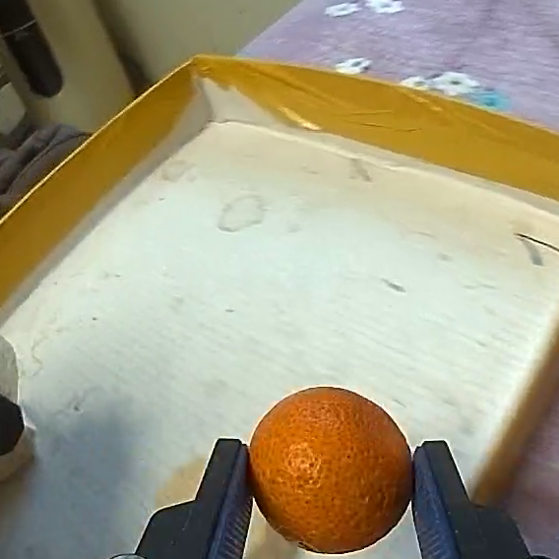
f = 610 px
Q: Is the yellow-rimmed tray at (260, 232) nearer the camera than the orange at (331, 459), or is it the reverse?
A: The orange, it seems.
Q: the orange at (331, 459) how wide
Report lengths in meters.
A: Probably around 0.031 meters.
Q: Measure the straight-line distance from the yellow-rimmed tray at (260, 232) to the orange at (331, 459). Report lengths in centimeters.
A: ~17.7 centimeters
